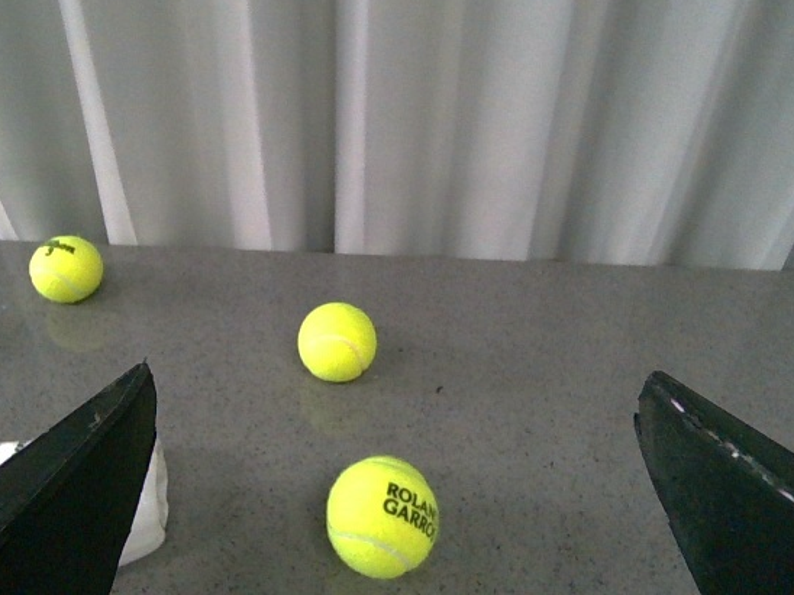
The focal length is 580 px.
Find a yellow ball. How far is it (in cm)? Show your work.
Pixel: (383, 508)
Opposite edges: (332, 542), (432, 492)
Size in pixels = √((432 - 332)² + (542 - 492)²) = 112 px
Actual size ≈ 6.4 cm
Distance = focal length × actual size / size in pixels = 580 × 6.4 / 112 = 33.1 cm
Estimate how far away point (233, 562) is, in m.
0.35
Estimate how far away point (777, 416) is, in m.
0.48
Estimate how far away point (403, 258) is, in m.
0.70
